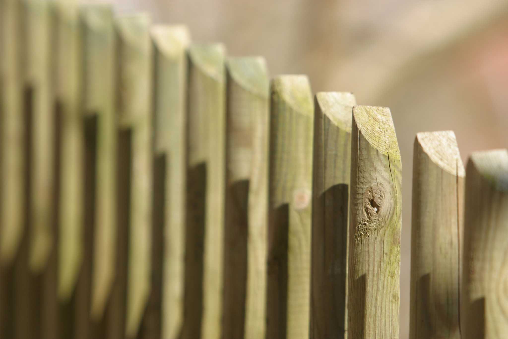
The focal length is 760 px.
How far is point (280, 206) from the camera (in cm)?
74.7
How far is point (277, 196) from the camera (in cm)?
74.8
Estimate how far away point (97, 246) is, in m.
0.958
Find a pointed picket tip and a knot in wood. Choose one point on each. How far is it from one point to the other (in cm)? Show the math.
Pointed picket tip: pixel (377, 128), depth ≈ 64.6 cm
Knot in wood: pixel (371, 211), depth ≈ 64.5 cm
Difference in the image plane ≈ 7.0 cm
Depth difference = 64.6 - 64.5 = 0.1 cm
Total distance = √(difference in the image plane² + depth difference²) = √(7.0² + 0.1²) = 7.0 cm
